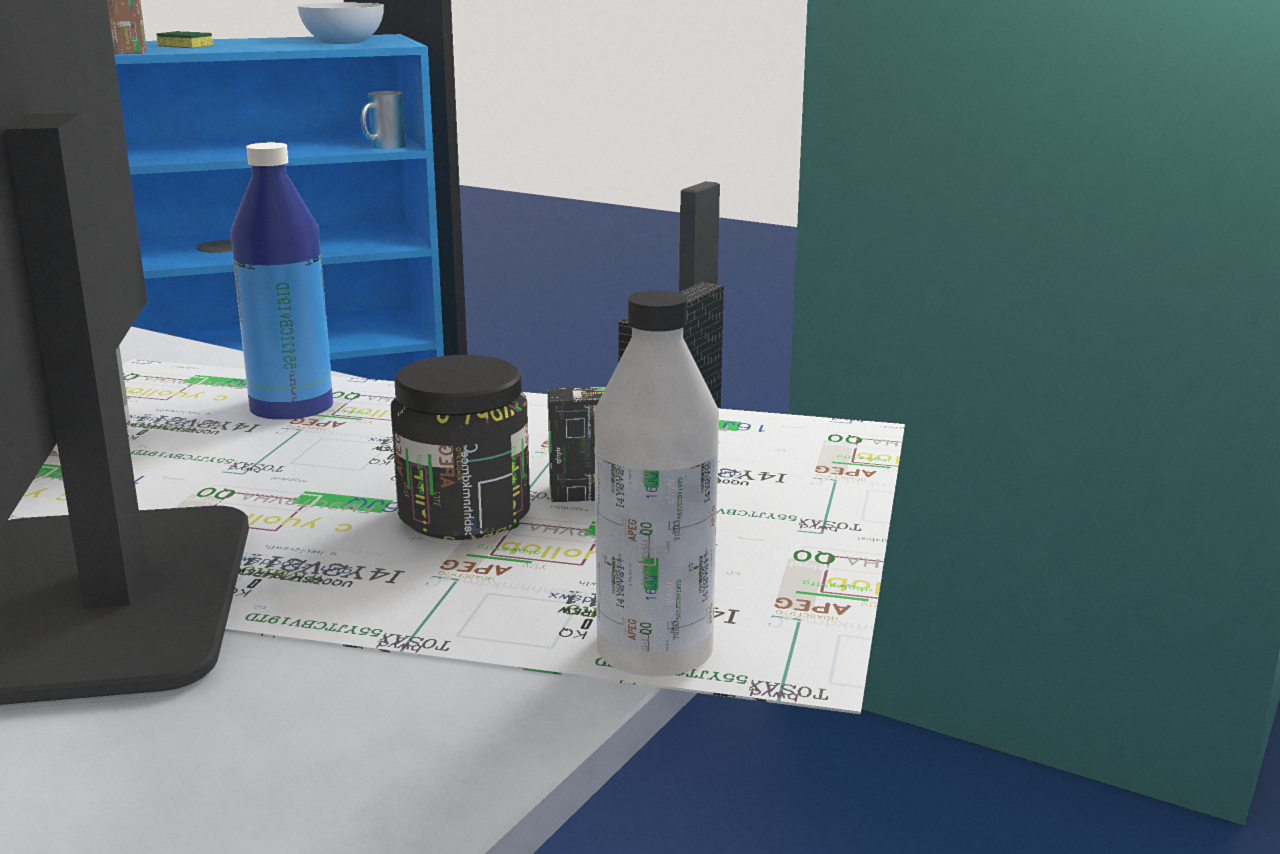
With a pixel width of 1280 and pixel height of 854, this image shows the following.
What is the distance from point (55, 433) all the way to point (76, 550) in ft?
0.231

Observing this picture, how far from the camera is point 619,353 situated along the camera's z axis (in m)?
2.292

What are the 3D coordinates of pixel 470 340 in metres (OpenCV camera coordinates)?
(-0.526, -0.268, 4.166)

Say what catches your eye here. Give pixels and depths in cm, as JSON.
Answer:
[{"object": "jar", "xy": [460, 446], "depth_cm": 84.4}]

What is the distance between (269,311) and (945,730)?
1486mm

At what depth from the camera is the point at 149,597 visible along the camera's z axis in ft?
2.553

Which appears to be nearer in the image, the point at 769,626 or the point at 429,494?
the point at 769,626

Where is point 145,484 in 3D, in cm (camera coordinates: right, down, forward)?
(-35.2, 4.1, 95.6)

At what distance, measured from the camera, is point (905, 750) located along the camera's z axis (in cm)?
213.6

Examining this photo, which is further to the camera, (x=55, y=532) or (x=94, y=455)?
(x=55, y=532)

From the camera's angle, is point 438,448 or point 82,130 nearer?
point 82,130

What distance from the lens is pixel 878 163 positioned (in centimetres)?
193.2

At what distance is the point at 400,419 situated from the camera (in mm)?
853

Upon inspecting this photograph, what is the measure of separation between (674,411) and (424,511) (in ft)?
0.842

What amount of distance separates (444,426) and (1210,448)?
4.344ft

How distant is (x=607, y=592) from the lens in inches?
28.12

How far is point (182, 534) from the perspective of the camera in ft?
2.811

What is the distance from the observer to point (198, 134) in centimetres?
276.5
